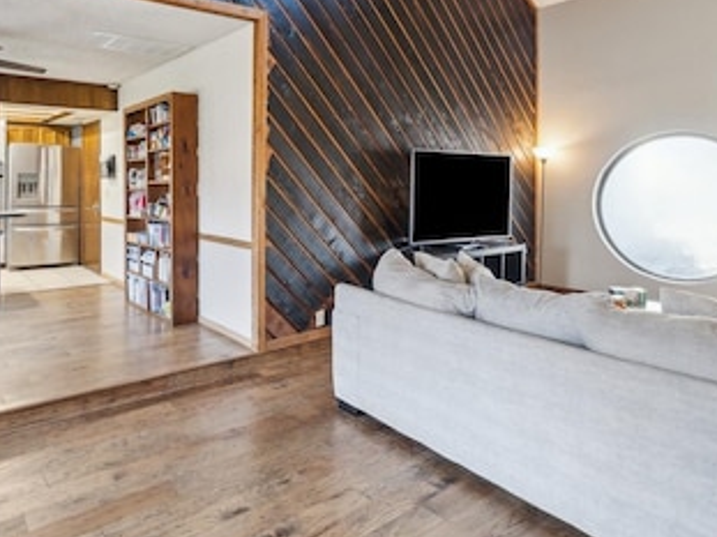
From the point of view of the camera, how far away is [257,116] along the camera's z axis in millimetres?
3460

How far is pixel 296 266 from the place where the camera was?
3.89m

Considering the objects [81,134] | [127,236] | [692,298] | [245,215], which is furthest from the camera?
[81,134]

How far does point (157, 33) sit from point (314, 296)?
2.31 m

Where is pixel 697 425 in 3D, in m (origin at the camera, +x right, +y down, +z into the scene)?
(0.97, 0.43, 1.76)

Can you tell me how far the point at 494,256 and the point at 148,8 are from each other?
11.9 ft

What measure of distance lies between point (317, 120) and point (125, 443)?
2450 millimetres

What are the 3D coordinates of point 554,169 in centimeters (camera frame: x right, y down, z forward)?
(213, -117, 600)

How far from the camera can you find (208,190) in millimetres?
4039

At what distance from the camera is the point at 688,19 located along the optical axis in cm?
489

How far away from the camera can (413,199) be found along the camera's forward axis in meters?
4.42

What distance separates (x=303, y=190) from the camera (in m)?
3.84

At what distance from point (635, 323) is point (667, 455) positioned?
0.39 m

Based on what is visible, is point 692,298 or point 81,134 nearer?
point 692,298

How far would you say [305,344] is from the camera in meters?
3.98

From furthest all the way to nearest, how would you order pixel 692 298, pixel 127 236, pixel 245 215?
pixel 127 236 > pixel 245 215 > pixel 692 298

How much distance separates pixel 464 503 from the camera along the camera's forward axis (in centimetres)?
229

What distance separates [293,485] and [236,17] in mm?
2778

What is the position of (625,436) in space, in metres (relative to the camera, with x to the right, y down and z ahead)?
(0.84, 0.51, 1.91)

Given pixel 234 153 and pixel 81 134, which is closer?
pixel 234 153

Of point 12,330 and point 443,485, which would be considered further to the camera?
point 12,330

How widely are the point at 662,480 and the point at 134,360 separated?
9.10 ft

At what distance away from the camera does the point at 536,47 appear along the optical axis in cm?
594
